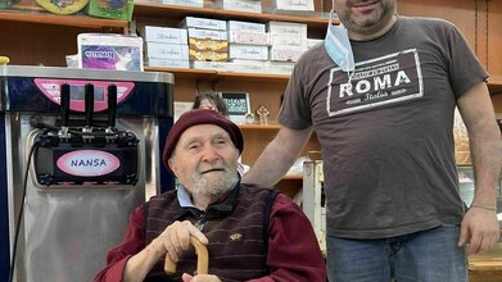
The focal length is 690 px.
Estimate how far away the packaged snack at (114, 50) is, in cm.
255.7
